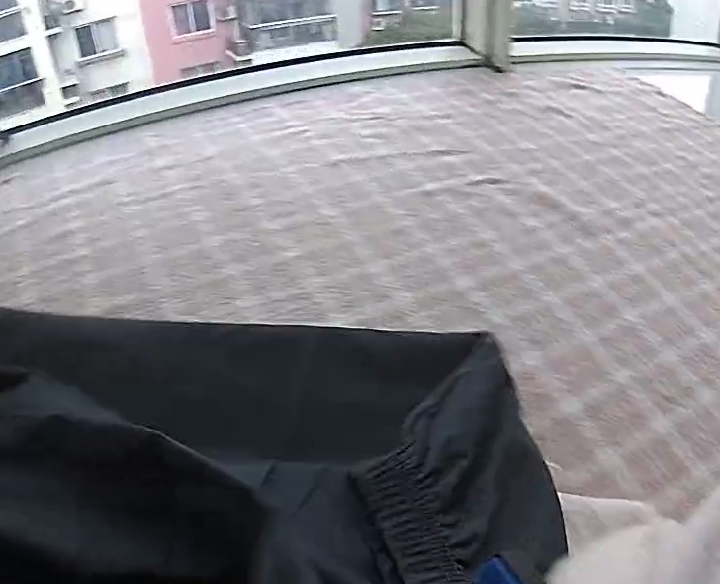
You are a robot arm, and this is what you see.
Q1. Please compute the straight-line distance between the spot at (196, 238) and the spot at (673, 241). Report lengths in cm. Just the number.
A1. 38.9

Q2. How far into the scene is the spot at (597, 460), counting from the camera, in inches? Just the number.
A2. 11.8

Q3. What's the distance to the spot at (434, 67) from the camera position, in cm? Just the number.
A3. 73.7

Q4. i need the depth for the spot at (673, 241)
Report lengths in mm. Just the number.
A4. 467

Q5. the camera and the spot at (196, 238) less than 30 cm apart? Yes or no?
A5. no

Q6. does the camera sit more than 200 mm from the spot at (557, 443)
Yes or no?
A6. yes

